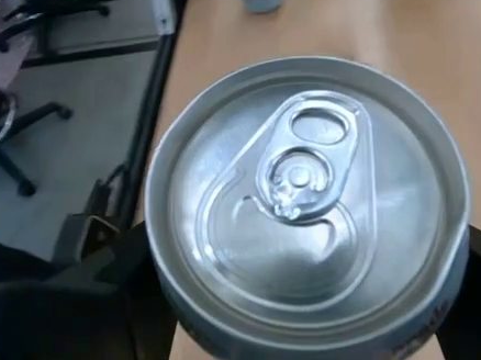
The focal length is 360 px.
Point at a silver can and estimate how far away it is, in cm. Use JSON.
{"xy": [308, 194], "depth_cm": 7.4}
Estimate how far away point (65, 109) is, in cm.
158.1
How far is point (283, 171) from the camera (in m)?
0.08
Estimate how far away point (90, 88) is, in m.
1.66
